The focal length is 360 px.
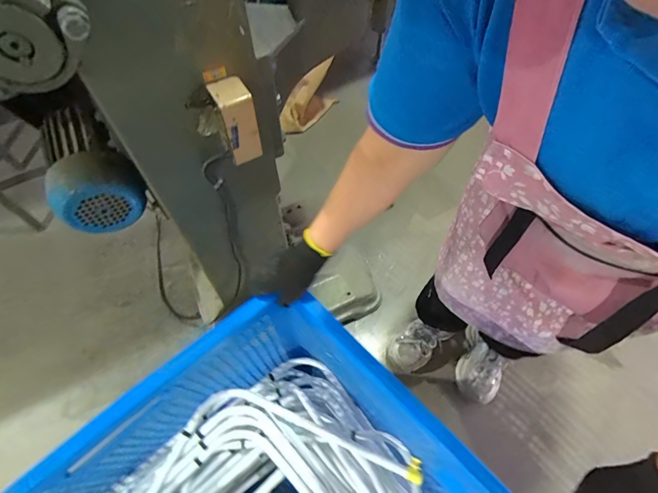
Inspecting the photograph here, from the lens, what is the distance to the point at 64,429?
106.1cm

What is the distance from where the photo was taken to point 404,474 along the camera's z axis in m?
0.663

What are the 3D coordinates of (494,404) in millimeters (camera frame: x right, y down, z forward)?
(516, 493, 1126)

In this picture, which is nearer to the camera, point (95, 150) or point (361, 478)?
point (95, 150)

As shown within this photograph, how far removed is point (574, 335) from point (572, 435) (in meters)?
0.671

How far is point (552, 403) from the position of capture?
1082mm

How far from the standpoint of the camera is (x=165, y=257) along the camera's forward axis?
136.1 centimetres

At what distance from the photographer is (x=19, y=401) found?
110.6cm

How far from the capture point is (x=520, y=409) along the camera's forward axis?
1.096 m

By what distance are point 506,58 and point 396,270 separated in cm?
111.2

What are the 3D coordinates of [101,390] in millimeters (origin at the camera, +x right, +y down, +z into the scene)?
(-697, 443, 1110)

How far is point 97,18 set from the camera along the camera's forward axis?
1.067ft

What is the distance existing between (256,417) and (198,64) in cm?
63.8

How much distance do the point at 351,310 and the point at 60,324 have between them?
98.0 cm

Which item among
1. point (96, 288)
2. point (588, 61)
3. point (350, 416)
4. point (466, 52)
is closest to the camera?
point (588, 61)

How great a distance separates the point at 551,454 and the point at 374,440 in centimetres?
65.0

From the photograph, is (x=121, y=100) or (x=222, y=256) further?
(x=222, y=256)

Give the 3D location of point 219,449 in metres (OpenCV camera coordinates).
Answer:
(-0.218, 0.406, 0.723)

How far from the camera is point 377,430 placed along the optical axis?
29.65 inches

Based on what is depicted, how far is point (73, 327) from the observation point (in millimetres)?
1221

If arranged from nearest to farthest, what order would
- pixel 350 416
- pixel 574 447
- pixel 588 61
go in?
pixel 588 61 → pixel 350 416 → pixel 574 447

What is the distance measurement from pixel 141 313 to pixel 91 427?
2.747 ft
